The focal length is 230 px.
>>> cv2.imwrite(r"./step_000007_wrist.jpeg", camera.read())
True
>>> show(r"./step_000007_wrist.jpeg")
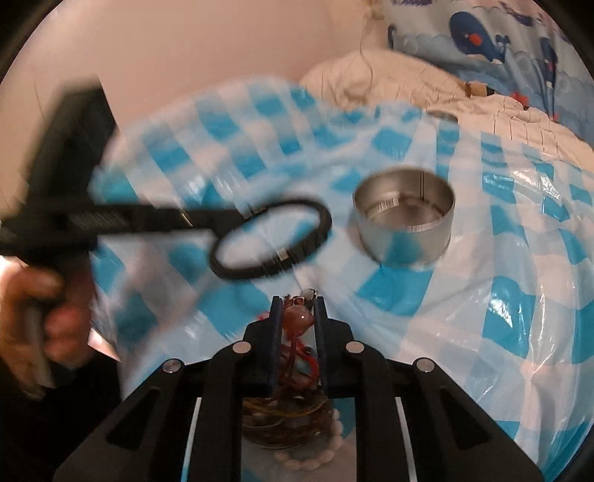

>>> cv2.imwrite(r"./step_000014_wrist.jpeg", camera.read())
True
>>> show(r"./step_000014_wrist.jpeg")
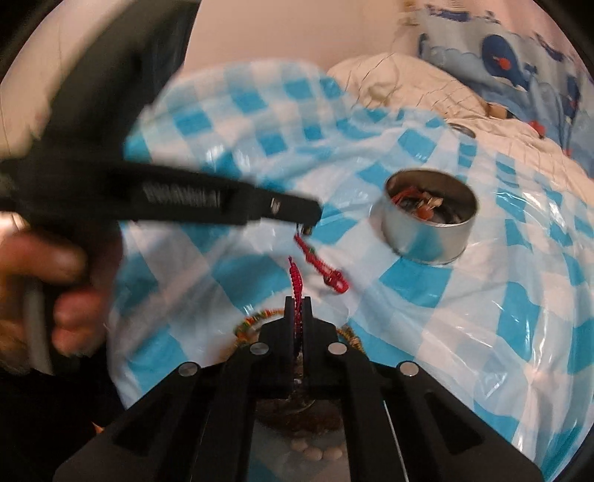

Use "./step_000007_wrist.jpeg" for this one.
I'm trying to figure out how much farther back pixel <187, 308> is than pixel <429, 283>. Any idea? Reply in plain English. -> Compared with pixel <429, 283>, pixel <187, 308> is farther from the lens by 1.2 inches.
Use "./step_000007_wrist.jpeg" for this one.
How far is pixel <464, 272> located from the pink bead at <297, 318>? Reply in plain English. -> A straight line from pixel <464, 272> to the pink bead at <297, 318> would be 5.8 inches long.
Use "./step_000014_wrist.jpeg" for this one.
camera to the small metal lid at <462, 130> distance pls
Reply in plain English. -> The small metal lid at <462, 130> has a depth from the camera of 18.2 inches.
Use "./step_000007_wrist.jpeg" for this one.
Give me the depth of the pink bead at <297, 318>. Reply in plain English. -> The estimated depth of the pink bead at <297, 318> from the camera is 4.5 inches.
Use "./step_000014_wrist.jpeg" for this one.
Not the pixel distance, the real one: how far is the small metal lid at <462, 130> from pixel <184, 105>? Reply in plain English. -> A string stretched from the small metal lid at <462, 130> to pixel <184, 105> would measure 27.3 inches.
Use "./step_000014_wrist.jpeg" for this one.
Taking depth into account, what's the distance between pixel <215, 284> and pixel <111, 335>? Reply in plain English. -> distance from pixel <215, 284> to pixel <111, 335> is roughly 4.9 inches
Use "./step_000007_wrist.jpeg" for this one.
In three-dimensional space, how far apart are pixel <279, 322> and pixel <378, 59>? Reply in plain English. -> Straight-line distance, pixel <279, 322> to pixel <378, 59>: 39.4 inches.
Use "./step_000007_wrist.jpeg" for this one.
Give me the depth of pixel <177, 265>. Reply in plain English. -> The distance between the lens and pixel <177, 265> is 9.3 inches.
